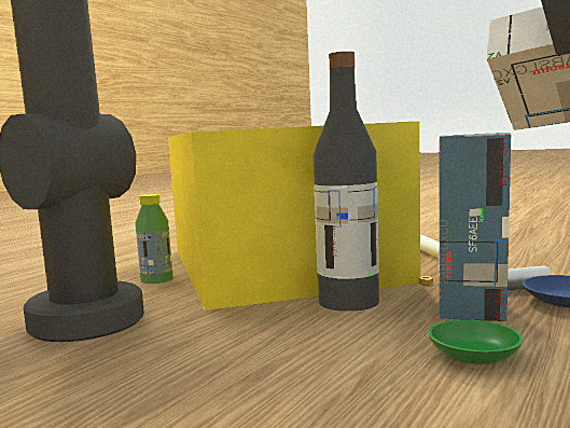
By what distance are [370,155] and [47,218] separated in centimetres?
36.9

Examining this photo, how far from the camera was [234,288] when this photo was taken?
679 mm

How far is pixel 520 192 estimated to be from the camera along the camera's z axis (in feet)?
5.67

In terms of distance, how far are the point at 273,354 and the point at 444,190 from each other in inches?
9.87

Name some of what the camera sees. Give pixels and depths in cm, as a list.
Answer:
- bottle (153, 242): 80.5 cm
- bowl (475, 341): 52.4 cm
- box (474, 225): 58.2 cm

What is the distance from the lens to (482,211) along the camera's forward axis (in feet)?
1.90

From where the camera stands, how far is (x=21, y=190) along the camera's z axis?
583 mm

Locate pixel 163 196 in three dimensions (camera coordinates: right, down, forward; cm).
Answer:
(-49.0, -6.9, 216.9)

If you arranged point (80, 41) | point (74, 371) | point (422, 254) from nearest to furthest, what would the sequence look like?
1. point (74, 371)
2. point (80, 41)
3. point (422, 254)

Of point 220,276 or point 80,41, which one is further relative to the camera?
point 220,276

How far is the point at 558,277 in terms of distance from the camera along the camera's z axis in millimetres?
686

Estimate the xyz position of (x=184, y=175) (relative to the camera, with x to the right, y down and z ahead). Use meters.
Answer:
(-0.143, -0.055, 0.769)

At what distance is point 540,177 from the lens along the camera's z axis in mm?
2190

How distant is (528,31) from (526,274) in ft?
1.50

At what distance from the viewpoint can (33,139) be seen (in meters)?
0.55

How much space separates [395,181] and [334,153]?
0.14m

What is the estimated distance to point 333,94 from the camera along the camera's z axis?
63.8 centimetres
